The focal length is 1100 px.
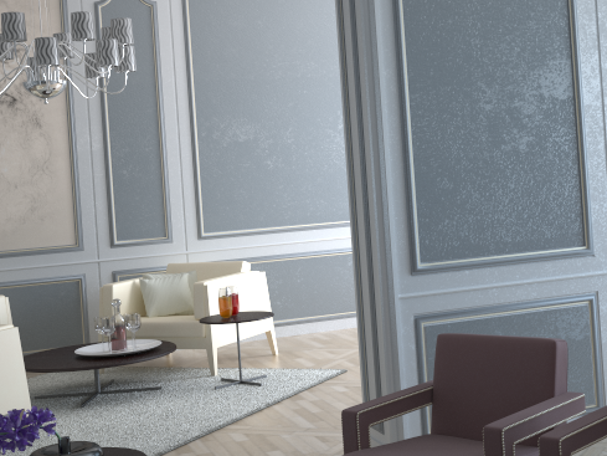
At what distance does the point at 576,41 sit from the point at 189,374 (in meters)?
3.31

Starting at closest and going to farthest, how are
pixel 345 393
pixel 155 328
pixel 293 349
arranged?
pixel 345 393, pixel 155 328, pixel 293 349

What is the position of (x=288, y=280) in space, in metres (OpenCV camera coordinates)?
(-0.10, 0.37, 7.94)

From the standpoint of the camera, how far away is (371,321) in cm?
436

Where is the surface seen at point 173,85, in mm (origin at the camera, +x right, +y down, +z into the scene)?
(-893, -986, 7666)

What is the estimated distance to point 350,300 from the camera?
26.5 feet

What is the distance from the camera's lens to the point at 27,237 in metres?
7.44

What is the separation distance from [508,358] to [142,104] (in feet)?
15.7

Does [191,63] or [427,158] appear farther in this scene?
[191,63]

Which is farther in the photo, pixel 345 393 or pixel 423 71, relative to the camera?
pixel 345 393

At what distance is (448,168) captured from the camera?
4.32 metres

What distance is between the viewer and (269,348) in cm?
749

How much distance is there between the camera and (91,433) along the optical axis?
17.7 feet

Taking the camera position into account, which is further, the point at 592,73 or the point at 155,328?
the point at 155,328

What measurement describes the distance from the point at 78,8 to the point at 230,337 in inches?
97.8

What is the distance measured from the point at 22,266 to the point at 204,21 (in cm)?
204

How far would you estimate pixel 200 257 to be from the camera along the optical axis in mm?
7762

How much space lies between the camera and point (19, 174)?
24.3 ft

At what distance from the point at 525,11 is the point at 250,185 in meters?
3.72

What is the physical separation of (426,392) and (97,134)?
15.0 feet

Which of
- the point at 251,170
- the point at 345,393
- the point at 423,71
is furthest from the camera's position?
the point at 251,170

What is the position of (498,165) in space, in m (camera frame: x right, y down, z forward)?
(0.78, -0.25, 4.38)

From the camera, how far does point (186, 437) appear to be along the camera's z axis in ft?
16.8
